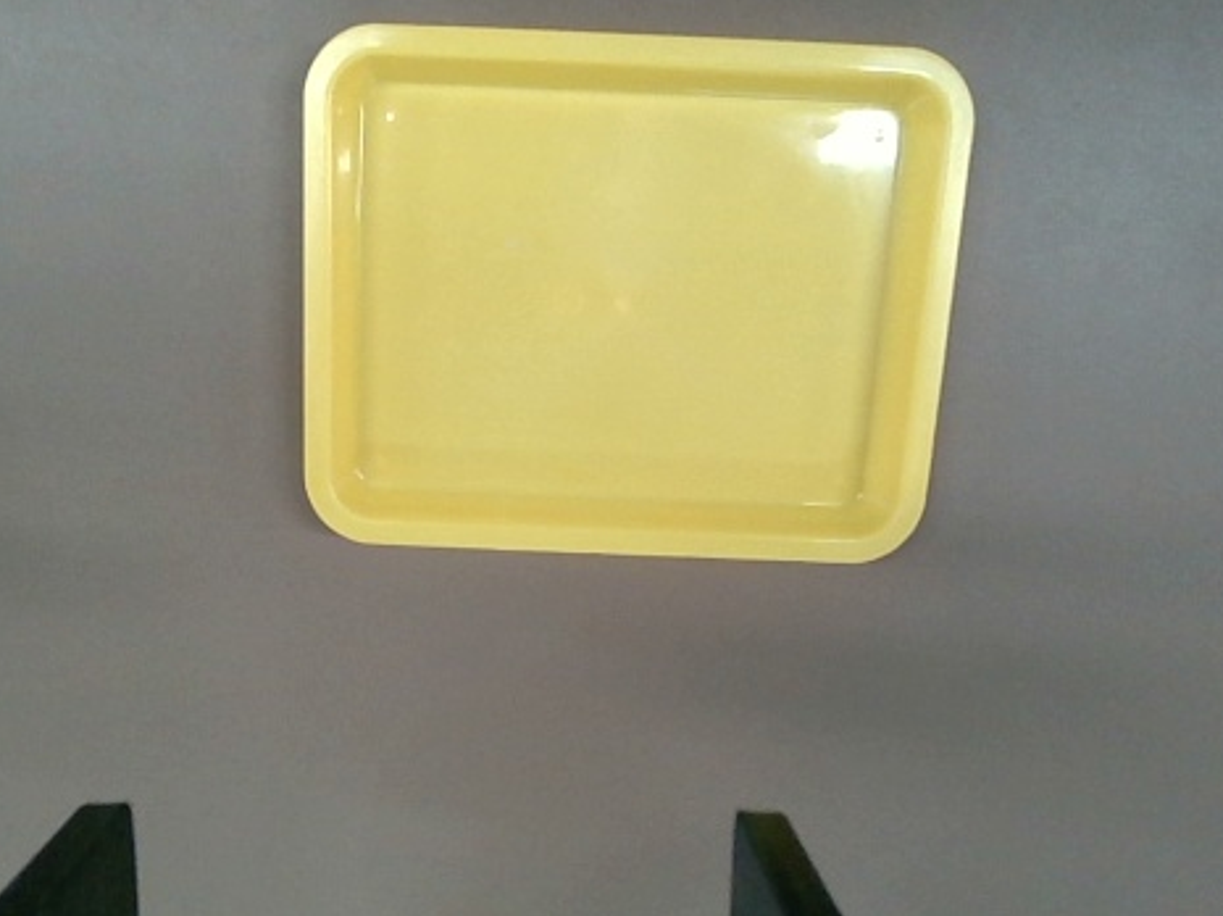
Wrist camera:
1. Determine the physical width of the yellow tray at x=629, y=280. Roughly is fine. Tell me briefly.
Roughly 33 cm.
